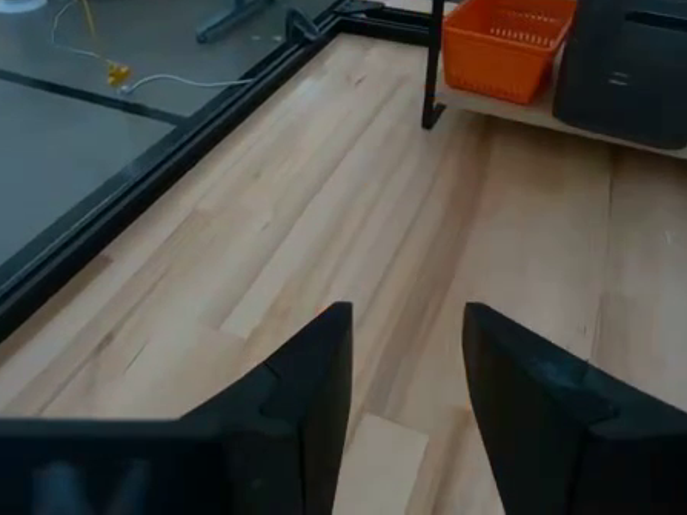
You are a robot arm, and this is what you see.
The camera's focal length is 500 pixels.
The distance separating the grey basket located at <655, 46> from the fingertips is 0.406 m.
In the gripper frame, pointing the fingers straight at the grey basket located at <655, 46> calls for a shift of 0.219 m to the right and 0.069 m up.
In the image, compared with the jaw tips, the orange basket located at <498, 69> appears higher.
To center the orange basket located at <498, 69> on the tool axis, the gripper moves 0.113 m to the right and 0.050 m up.
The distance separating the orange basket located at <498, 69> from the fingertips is 0.434 m.
